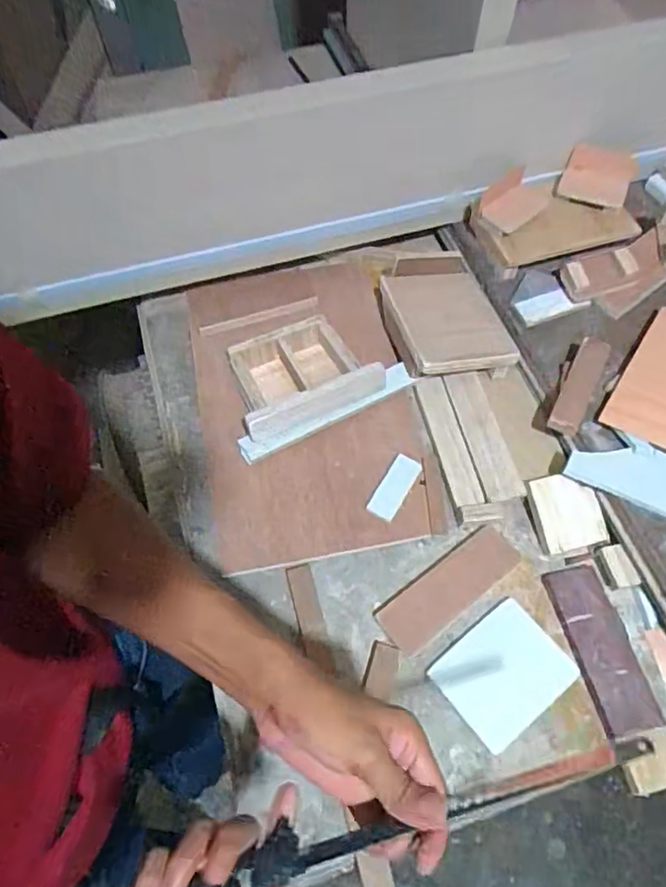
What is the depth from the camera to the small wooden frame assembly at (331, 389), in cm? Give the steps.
Opposite edges: (238, 447), (404, 366)
Physical size parallel to the image plane ≈ 22.0 cm
Apparent size = √((404 - 238)² + (447 - 366)²) = 185 px
Focal length ≈ 580 px
Distance from the camera = focal length · physical size / apparent size = 580 · 22.0 / 185 = 69.0 cm
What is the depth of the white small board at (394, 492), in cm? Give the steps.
Opposite edges: (412, 458), (377, 517)
Physical size parallel to the image plane ≈ 7.7 cm
Apparent size = √((412 - 377)² + (517 - 458)²) = 69 px
Distance from the camera = focal length · physical size / apparent size = 580 · 7.7 / 69 = 64.7 cm
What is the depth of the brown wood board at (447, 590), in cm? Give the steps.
Opposite edges: (387, 639), (507, 539)
Physical size parallel to the image plane ≈ 16.2 cm
Apparent size = √((507 - 387)² + (639 - 539)²) = 156 px
Distance from the camera = focal length · physical size / apparent size = 580 · 16.2 / 156 = 60.2 cm
